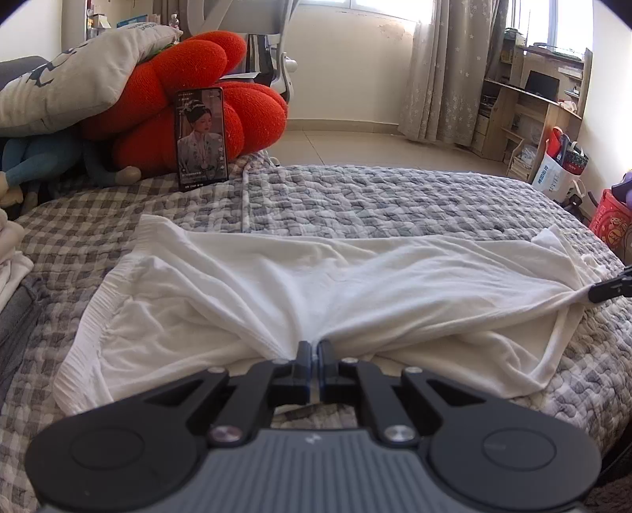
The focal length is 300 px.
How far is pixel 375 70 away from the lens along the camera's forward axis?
1.871m

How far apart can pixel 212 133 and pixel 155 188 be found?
0.123 meters

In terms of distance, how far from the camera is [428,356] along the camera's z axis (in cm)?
18.2

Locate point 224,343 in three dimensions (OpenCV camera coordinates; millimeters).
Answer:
(-59, 44, 189)

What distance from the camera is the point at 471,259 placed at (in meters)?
0.275

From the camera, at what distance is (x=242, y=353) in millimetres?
181

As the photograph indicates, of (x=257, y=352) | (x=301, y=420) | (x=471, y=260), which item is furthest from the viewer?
(x=471, y=260)

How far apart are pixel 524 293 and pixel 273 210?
288 mm

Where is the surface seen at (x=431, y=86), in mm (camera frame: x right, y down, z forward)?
(904, -1456, 1761)

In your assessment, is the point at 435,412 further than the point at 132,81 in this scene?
No

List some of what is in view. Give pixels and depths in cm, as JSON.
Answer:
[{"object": "red cushion", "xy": [189, 83], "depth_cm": 37.6}, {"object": "bed", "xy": [395, 197], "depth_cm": 39.0}, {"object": "phone", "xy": [201, 138], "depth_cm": 38.2}, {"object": "white shopping bag", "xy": [553, 177], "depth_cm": 135.8}]

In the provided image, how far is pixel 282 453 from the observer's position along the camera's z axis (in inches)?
2.11

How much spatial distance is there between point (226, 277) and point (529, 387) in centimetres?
24.9

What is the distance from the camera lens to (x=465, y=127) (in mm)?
2022

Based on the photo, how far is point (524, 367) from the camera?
0.174 meters

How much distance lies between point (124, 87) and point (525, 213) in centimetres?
69.5

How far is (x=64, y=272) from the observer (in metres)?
0.262

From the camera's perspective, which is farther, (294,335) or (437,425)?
(294,335)
